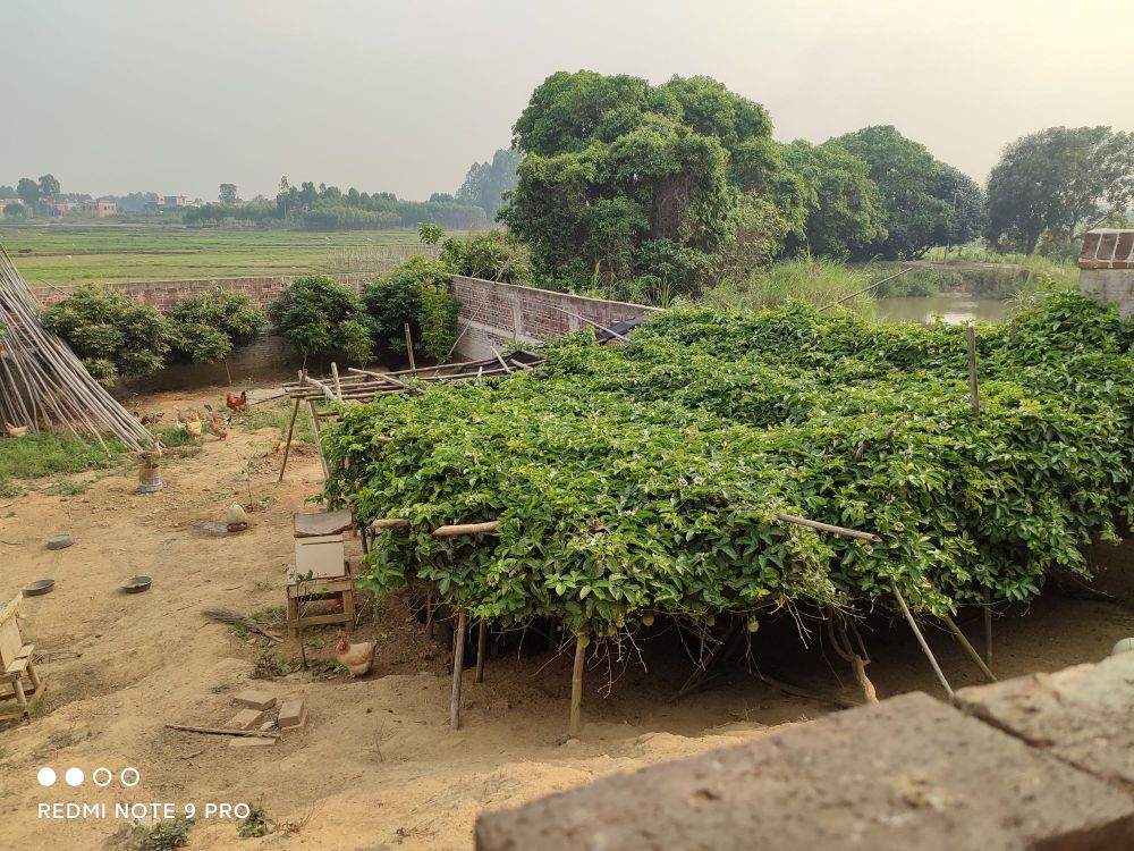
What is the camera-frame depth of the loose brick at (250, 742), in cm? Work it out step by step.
Edges: (229, 743), (277, 740)
Physical size across the line of sight ≈ 32.5 cm
Size in pixels = √((277 − 229)² + (743 − 740)²) = 48 px
Focal length ≈ 760 px
Distance from the camera = focal length × physical size / size in pixels = 760 × 32.5 / 48 = 514.6 cm
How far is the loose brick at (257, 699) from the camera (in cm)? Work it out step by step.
Edges: (233, 696), (276, 703)
Physical size across the line of sight ≈ 32.4 cm
Size in pixels = √((276 − 233)² + (703 − 696)²) = 44 px
Distance from the camera = focal length × physical size / size in pixels = 760 × 32.4 / 44 = 559.6 cm
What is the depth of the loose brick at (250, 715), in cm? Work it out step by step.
Edges: (227, 726), (273, 699)
Physical size across the line of sight ≈ 37.7 cm
Size in pixels = √((273 − 227)² + (726 − 699)²) = 53 px
Distance from the camera = focal length × physical size / size in pixels = 760 × 37.7 / 53 = 540.6 cm
